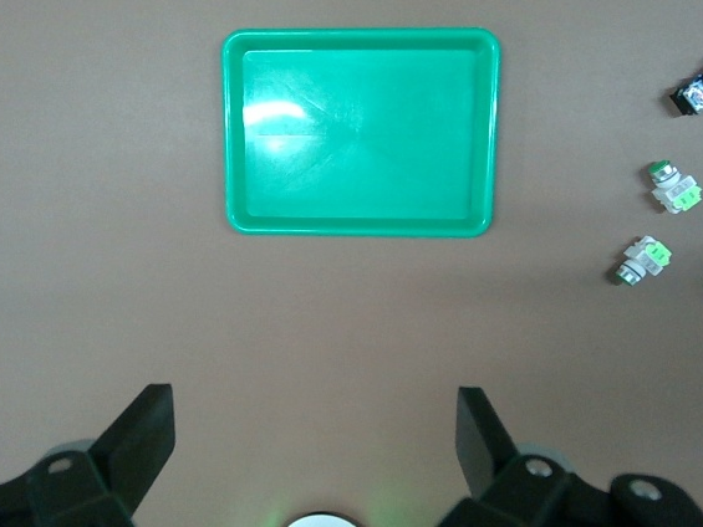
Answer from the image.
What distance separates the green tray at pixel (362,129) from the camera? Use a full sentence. The green tray at pixel (362,129) sits 61.8 cm from the camera.
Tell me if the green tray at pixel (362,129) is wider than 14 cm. yes
